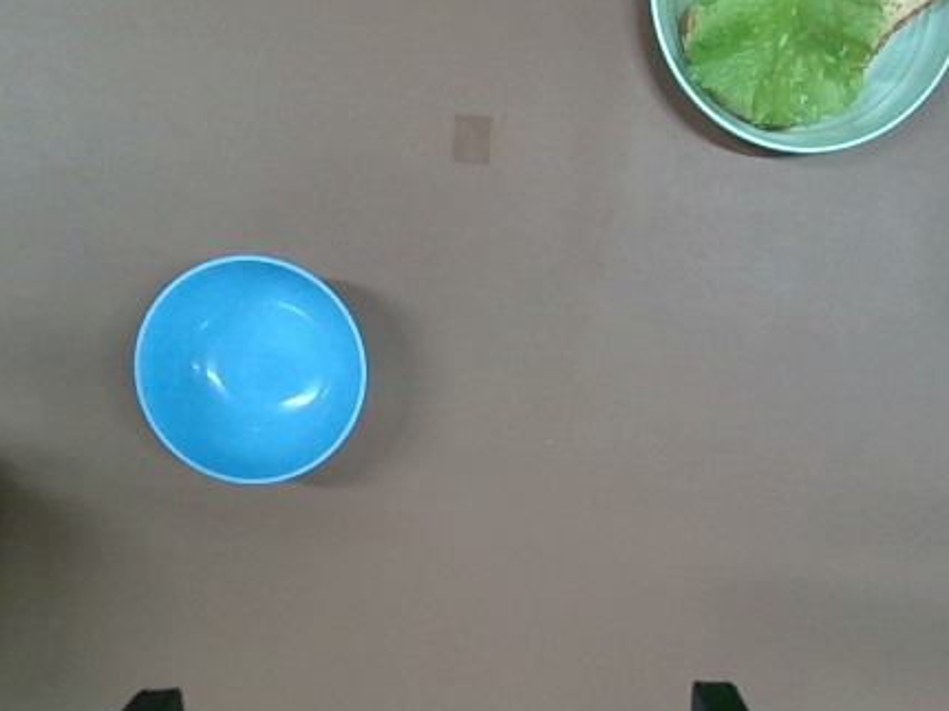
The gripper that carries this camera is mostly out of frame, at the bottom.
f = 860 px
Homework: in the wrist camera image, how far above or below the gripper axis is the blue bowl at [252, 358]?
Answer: Up by 4.1 centimetres.
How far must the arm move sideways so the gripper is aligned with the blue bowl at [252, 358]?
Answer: Left by 14.7 centimetres.
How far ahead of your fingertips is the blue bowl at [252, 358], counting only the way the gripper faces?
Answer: 39.0 centimetres.
